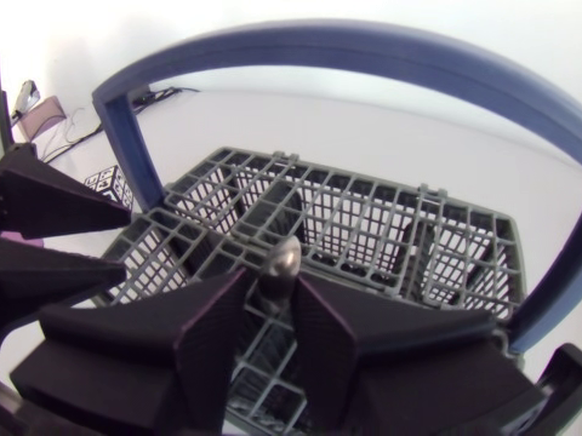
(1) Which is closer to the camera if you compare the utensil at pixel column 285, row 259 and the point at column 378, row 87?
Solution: utensil at pixel column 285, row 259
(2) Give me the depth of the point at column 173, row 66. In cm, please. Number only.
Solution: 6.7
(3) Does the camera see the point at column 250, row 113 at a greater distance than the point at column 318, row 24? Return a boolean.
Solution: true
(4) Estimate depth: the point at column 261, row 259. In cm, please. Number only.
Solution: 12.9
